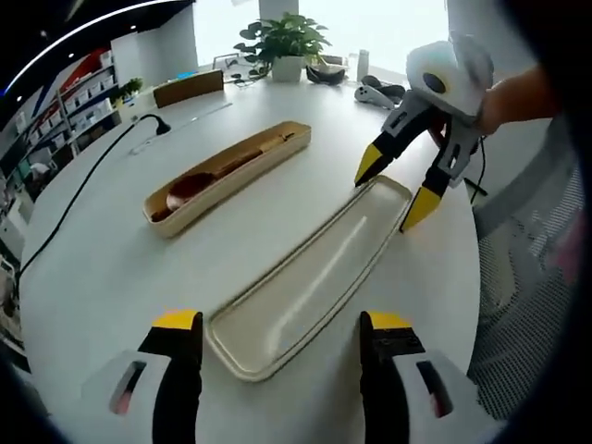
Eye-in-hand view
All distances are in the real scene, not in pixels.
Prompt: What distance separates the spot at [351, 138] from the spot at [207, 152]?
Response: approx 23.0 cm

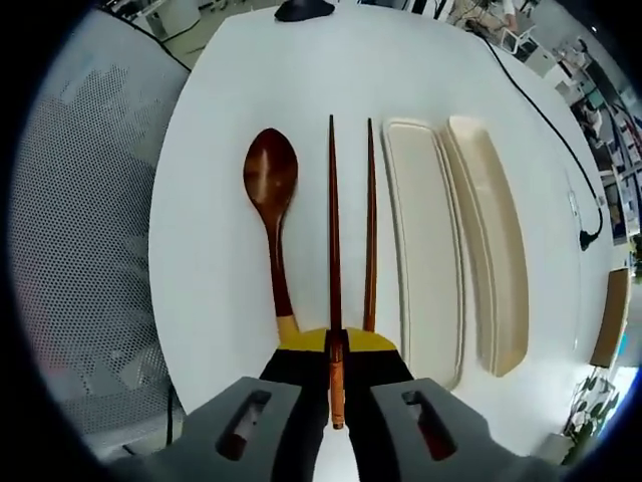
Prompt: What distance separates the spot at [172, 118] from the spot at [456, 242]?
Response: approx 30.8 cm

